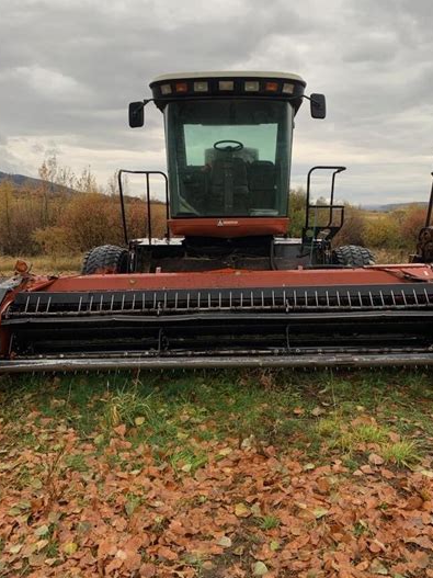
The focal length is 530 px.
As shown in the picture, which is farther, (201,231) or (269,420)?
(201,231)

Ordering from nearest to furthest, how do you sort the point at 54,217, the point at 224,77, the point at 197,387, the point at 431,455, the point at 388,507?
the point at 388,507 < the point at 431,455 < the point at 197,387 < the point at 224,77 < the point at 54,217

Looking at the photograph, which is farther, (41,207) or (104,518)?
(41,207)

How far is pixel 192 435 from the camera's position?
4050 mm

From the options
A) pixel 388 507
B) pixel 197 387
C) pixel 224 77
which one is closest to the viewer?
pixel 388 507

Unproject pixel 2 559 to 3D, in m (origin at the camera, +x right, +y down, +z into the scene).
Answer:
(-1.14, 1.44, 2.86)

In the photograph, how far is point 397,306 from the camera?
460 cm

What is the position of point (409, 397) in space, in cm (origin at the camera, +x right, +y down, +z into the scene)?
(165, 93, 451)

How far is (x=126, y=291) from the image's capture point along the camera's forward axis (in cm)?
485

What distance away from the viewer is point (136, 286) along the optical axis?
4929 millimetres

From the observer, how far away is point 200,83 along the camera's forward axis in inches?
237

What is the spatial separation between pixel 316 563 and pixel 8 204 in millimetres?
29524

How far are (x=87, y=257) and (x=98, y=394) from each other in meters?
2.71

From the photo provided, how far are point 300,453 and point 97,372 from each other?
2.11 metres

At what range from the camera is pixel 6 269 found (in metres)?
23.7

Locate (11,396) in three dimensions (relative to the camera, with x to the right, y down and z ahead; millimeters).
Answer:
(-1833, 959, 4775)

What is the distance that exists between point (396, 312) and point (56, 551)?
10.5 feet

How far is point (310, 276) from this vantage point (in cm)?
487

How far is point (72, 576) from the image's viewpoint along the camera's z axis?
2.70 meters

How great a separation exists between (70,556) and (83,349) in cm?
220

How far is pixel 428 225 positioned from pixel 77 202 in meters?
20.0

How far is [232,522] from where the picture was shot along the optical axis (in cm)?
305

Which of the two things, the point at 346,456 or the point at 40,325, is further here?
the point at 40,325
